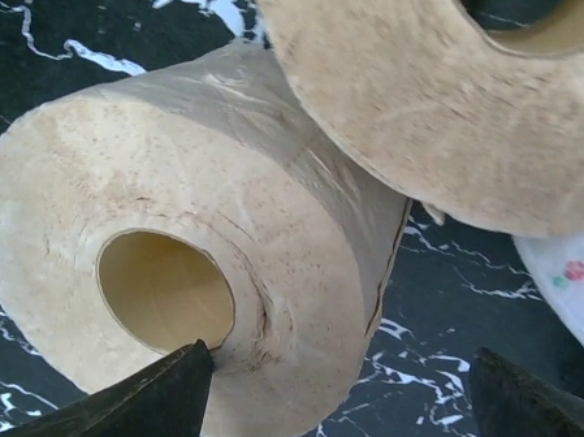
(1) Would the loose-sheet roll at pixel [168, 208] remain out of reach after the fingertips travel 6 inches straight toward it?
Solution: No.
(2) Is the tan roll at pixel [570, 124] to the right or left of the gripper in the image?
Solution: right
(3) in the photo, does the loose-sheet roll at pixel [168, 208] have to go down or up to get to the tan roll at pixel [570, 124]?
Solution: up
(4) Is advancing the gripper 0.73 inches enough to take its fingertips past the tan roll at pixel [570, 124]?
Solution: Yes.
